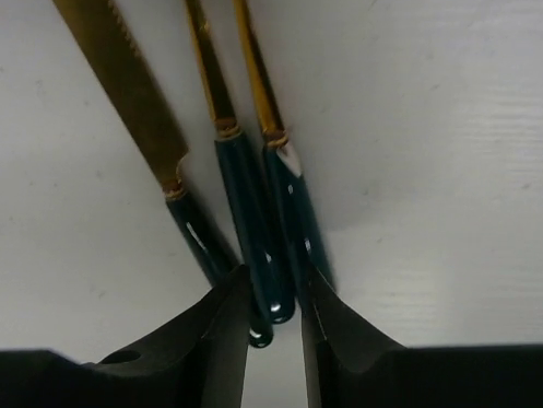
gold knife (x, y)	(115, 60)
